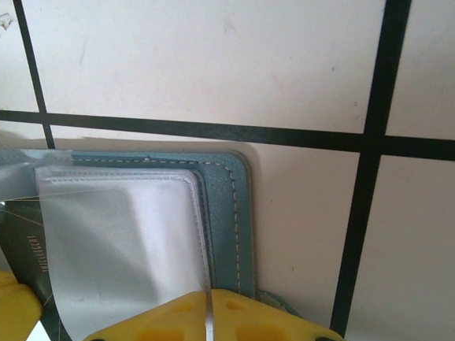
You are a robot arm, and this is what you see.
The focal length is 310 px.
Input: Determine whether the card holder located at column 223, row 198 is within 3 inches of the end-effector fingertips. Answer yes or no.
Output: Yes.
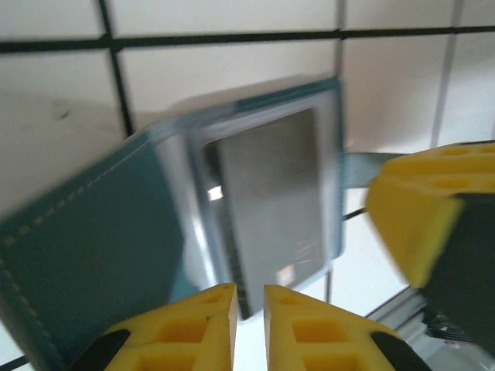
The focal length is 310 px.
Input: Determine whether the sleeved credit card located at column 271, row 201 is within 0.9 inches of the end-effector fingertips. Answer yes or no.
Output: No.
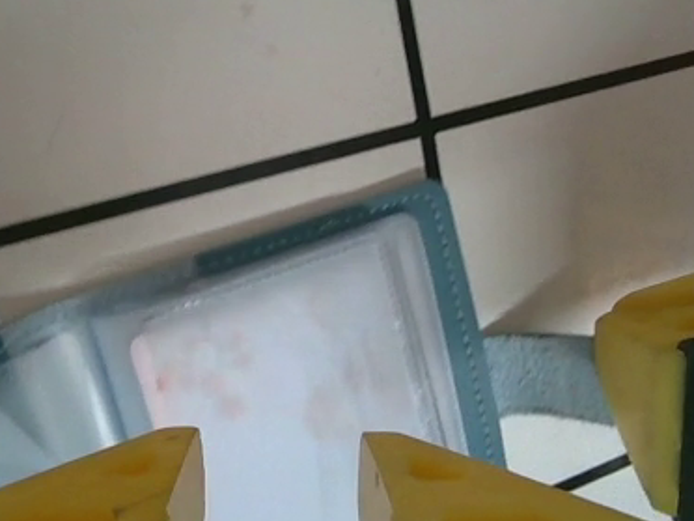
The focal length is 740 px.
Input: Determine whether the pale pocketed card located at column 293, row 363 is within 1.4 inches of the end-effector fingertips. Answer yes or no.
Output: No.
